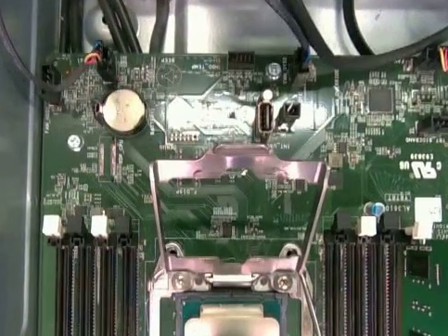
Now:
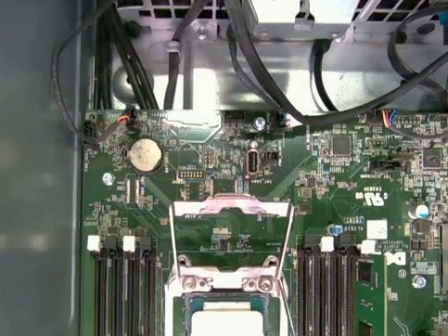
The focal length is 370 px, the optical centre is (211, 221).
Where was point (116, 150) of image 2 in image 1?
[86, 106]
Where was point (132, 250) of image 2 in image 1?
[103, 234]
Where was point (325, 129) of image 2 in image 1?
[359, 78]
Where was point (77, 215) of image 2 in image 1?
[33, 190]
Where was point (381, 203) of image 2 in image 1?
[433, 175]
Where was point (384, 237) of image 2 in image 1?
[438, 219]
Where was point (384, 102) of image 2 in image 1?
[439, 40]
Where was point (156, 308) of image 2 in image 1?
[137, 313]
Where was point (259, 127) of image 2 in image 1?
[273, 76]
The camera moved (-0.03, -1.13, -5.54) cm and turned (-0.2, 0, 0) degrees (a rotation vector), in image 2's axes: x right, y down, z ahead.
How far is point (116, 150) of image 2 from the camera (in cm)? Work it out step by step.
Same point in image 1: (86, 106)
Lens distortion: small
With the camera's turn undone = (86, 106) rotated by (0.2, 0, 0) degrees = (86, 105)
Parallax in y = 105 - 150 = -45 px
Pixels from centre = 105 - 221 = -116 px
Depth = (focal length * move down - pixels from centre * move ahead) / parallax = (370 * (-1.13) - (-116) * (-5.54)) / (-45) = (-418.1 - 642.64) / (-45) = -1060.74 / (-45) = 23.6 cm
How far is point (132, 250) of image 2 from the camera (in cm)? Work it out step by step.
Same point in image 1: (103, 234)
Lens distortion: small
With the camera's turn undone = (103, 234) rotated by (0.2, 0, 0) degrees = (103, 233)
Parallax in x = 103 - 132 = -29 px
Pixels from centre = 103 - 211 = -108 px
Depth = (focal length * move right - pixels from centre * move ahead) / parallax = (370 * (-0.03) - (-108) * (-5.54)) / (-29) = (-11.1 - 598.32) / (-29) = -609.42 / (-29) = 21.0 cm
